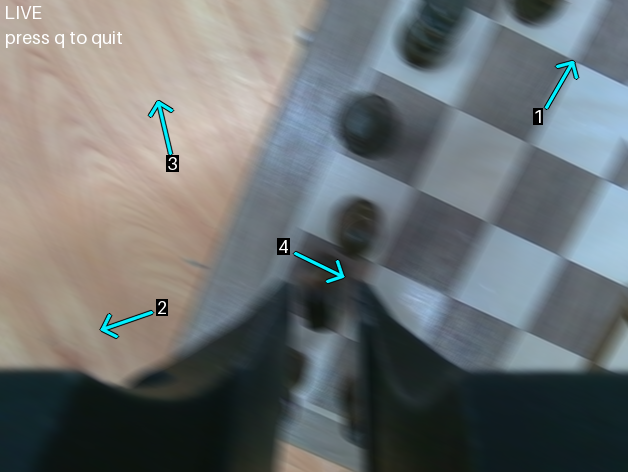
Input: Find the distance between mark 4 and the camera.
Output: 16.9 centimetres
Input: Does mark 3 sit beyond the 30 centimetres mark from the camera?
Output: no
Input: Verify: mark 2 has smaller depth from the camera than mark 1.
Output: no
